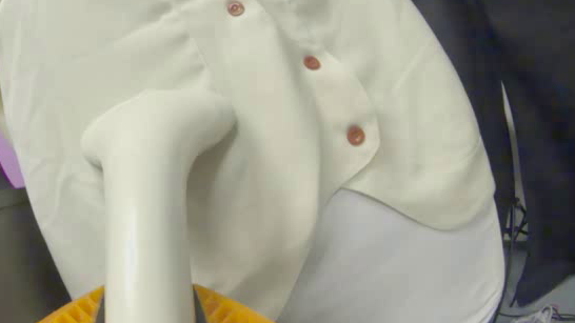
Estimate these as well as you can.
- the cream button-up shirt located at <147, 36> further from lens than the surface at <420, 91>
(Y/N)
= N
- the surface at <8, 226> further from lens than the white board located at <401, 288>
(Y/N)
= N
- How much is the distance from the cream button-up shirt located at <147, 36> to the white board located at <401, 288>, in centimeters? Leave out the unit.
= 32.5
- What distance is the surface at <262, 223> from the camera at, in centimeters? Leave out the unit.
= 25.3
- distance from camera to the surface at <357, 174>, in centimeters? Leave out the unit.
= 27.6
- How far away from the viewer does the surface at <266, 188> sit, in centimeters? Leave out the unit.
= 25.7
